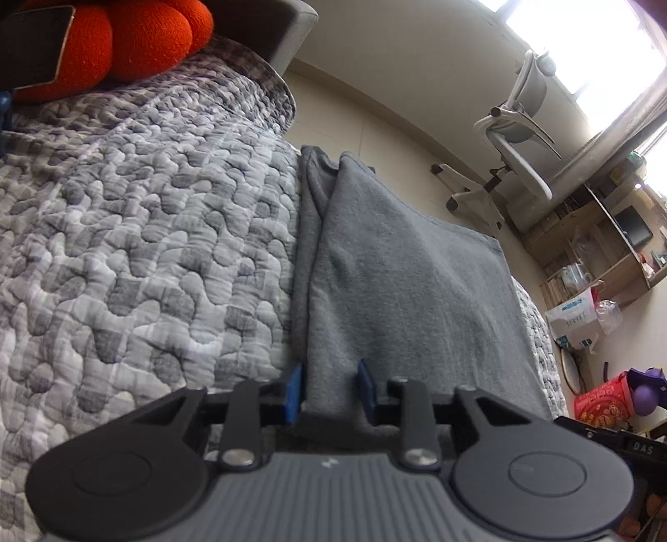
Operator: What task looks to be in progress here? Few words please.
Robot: folding a piece of cloth
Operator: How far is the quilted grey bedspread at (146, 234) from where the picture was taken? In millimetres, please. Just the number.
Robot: 160
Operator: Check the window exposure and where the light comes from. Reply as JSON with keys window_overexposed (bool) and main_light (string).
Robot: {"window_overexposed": true, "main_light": "daylight from window"}
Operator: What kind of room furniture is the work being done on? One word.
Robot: bed
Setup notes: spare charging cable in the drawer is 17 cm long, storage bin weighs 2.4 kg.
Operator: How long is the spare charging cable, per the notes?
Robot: 17 cm
